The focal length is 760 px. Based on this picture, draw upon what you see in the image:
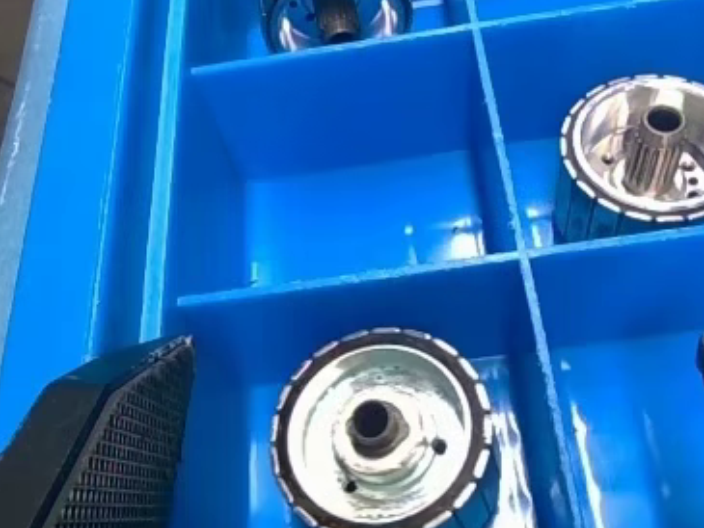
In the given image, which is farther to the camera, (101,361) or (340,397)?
(340,397)

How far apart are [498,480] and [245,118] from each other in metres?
0.086

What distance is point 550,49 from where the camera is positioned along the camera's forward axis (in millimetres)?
149

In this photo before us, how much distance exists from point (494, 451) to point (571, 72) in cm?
8.0

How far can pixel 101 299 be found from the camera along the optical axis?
0.114 metres

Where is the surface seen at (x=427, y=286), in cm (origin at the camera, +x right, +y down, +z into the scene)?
(1.2, 0.4, 12.4)

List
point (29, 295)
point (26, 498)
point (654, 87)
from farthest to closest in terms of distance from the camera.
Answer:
point (654, 87), point (29, 295), point (26, 498)

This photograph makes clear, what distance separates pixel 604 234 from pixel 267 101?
0.230ft

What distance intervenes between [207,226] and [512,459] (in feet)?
0.229

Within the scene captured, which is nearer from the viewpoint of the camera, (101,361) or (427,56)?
(101,361)

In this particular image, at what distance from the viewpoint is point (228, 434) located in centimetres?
13.3

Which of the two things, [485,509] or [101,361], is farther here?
[485,509]

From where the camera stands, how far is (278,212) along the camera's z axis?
0.168m

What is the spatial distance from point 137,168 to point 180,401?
4.9 cm

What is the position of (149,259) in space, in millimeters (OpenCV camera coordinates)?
(-33, -1, 125)

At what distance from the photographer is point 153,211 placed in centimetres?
12.9

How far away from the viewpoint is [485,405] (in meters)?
0.118

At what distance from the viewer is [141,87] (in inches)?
5.44

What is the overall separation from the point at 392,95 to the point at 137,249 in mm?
62

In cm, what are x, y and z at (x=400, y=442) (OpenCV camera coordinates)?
(0.7, 2.7, 11.6)

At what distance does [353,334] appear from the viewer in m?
0.126

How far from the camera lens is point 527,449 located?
129mm

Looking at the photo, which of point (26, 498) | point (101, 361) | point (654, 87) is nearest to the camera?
point (26, 498)
